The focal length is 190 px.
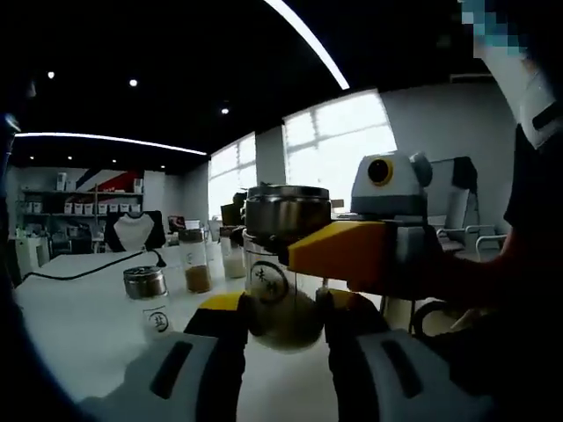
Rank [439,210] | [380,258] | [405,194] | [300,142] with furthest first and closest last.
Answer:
[300,142], [439,210], [405,194], [380,258]

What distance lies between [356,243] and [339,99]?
2964 mm

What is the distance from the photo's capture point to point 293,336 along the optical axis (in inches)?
3.21

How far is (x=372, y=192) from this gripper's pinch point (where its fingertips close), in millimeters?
112

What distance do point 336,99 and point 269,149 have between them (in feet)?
4.69

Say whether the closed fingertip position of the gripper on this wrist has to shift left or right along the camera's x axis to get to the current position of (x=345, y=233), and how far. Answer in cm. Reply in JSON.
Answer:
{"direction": "right", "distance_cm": 2.3}

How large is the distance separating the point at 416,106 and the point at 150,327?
2801 millimetres

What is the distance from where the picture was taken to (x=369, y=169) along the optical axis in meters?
0.16

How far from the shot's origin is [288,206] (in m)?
0.08

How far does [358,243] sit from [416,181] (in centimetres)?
10.9

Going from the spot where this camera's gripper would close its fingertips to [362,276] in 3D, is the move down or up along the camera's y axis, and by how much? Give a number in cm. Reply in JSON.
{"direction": "up", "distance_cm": 2.3}

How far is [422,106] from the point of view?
5.361 feet

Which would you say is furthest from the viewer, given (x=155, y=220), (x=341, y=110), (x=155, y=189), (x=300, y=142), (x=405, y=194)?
(x=155, y=189)

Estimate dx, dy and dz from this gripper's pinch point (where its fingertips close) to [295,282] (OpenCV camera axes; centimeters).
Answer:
(0.6, -1.7, -4.3)

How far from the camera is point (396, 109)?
1867mm

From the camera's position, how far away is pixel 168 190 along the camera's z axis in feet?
14.55

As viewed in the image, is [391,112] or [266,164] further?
[266,164]

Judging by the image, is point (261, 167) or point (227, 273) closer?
point (227, 273)

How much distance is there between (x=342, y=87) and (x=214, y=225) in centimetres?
234.8

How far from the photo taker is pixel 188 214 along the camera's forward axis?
15.372 feet

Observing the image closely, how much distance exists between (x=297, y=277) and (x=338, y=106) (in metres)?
2.95

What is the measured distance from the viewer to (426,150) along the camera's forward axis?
1689 mm

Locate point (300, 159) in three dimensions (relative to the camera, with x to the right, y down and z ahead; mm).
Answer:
(197, -796, 2822)

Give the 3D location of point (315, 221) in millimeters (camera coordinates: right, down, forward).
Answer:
(12, 5, 80)

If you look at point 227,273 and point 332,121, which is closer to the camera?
point 227,273

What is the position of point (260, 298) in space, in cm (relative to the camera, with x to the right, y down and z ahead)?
(-1.4, 4.4, 8.5)

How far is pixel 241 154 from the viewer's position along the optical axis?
11.814ft
